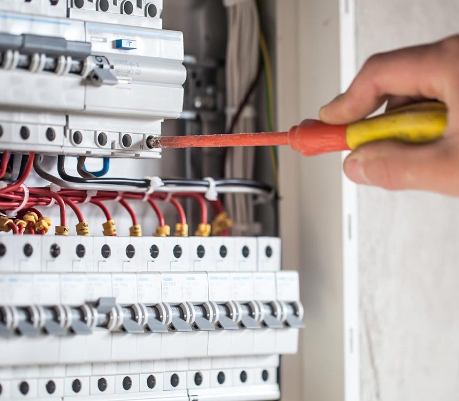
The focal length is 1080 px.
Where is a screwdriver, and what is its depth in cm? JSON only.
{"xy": [330, 136], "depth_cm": 65.2}
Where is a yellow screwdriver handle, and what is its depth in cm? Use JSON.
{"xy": [401, 125], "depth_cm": 60.7}
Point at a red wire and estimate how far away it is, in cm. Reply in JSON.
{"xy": [199, 201], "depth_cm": 97.9}
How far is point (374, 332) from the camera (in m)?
0.995
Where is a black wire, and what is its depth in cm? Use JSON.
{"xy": [166, 180], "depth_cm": 94.3}
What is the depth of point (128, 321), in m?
0.835
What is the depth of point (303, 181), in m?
1.031
